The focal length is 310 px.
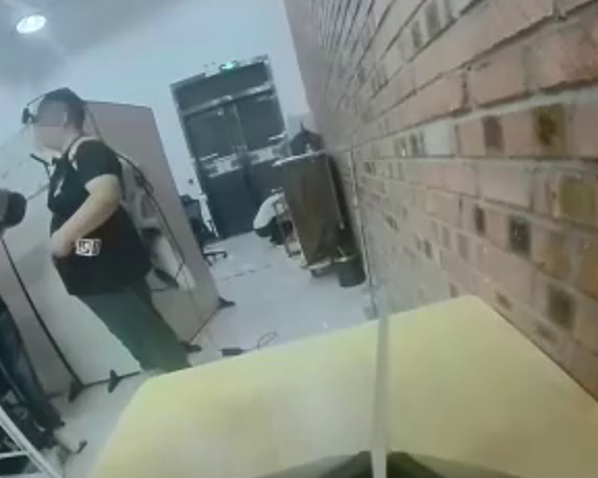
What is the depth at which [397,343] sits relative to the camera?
412 mm

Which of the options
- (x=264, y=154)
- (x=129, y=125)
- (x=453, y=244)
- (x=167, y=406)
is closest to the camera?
(x=167, y=406)

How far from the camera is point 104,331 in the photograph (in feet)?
6.913

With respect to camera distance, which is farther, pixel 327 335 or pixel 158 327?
pixel 158 327

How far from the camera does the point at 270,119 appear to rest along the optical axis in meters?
5.260

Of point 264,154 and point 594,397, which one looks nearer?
point 594,397

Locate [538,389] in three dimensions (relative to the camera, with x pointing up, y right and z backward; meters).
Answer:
(-0.153, 0.247, -0.238)

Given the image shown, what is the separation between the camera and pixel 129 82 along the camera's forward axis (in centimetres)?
504.5

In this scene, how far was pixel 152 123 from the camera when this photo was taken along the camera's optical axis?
261.5cm

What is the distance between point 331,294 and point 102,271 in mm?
1647

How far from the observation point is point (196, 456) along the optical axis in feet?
1.044

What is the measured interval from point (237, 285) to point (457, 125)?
10.212ft

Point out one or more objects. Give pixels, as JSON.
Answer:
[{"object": "card", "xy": [378, 406]}]

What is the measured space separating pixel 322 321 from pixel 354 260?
597mm

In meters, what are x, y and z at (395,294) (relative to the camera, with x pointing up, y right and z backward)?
(-0.234, 0.415, -1.303)

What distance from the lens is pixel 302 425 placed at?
319 millimetres

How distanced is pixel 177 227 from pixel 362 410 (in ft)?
8.322

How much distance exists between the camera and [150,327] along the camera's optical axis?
156.8cm
